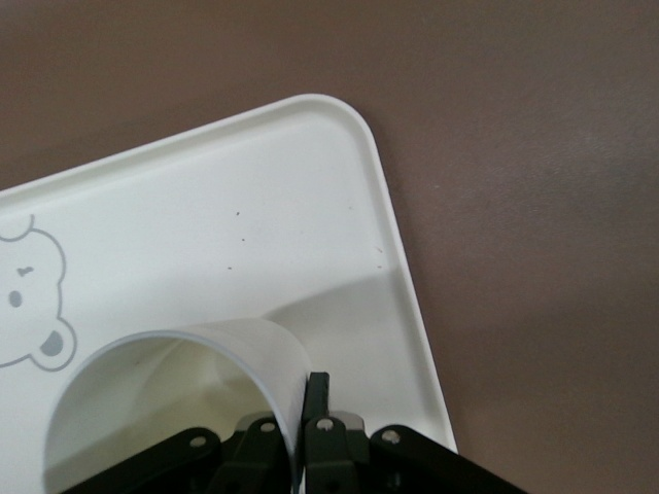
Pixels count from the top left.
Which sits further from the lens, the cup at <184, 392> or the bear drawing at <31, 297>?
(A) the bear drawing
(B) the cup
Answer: A
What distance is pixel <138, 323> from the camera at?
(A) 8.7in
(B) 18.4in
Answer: A
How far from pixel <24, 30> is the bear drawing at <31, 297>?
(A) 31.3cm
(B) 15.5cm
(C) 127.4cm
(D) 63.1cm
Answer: B
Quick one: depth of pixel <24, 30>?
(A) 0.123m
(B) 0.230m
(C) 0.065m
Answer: B
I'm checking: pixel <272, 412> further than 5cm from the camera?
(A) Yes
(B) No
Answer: A
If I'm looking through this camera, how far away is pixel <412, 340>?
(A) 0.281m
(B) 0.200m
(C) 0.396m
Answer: B
